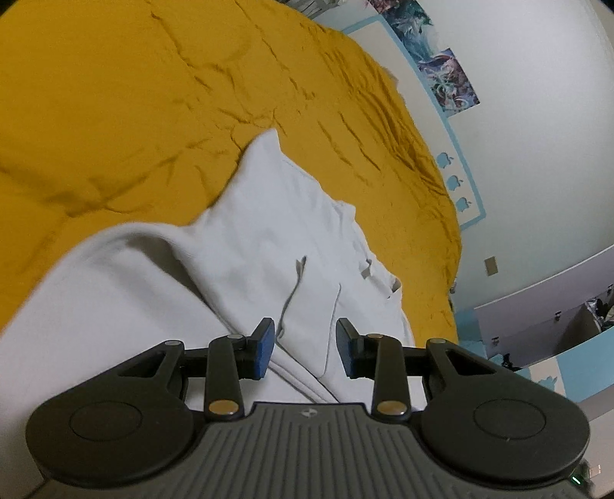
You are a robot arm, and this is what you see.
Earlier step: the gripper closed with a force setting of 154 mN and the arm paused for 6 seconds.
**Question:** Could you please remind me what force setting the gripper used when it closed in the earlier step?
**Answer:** 154 mN

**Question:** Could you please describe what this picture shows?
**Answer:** A black gripper is held over a pale piece of clothing lying on an orange-yellow fabric surface, with a white wall and some furniture in the background.

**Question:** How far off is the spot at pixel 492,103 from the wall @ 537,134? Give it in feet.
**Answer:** ~1.4 feet

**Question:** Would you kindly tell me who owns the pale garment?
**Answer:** I can't tell from the photo.

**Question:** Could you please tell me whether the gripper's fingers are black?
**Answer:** Yes, they are black.

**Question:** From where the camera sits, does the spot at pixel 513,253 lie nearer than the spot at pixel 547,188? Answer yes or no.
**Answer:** no

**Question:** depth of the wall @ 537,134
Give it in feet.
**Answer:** ~4.7 feet

